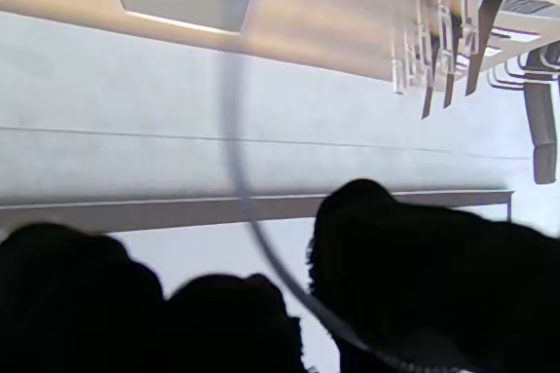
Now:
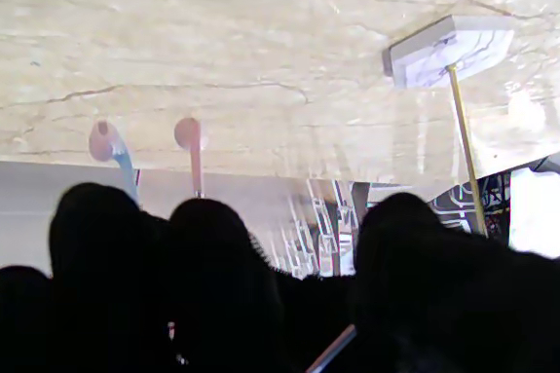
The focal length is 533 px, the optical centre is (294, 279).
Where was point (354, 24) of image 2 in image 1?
out of view
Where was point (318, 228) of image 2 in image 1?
[440, 40]
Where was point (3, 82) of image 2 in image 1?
out of view
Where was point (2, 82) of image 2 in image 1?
out of view
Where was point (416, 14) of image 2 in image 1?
out of view
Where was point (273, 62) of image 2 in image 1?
out of view
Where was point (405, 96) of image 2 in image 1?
out of view
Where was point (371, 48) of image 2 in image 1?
out of view
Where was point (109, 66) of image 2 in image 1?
out of view
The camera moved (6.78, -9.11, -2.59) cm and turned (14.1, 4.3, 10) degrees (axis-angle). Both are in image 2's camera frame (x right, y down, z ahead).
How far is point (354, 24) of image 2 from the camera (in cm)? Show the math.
Same point in image 1: out of view, so can't triangulate
Depth by eye ≈ 34.8 cm
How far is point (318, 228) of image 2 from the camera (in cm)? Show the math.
Same point in image 1: (440, 40)
Lens distortion: small
Corrected for the turn = (440, 40) rotated by (-14.1, -4.3, -10) degrees = (360, 170)
Shift in y = 170 - 228 = -58 px
Pixels from centre = 170 - 279 = -109 px
Depth = (focal length * move down - pixels from centre * move ahead) / shift = (533 * (-9.11) - (-109) * (-2.59)) / (-58) = (-4855.63 - 282.31) / (-58) = -5137.94 / (-58) = 88.6 cm
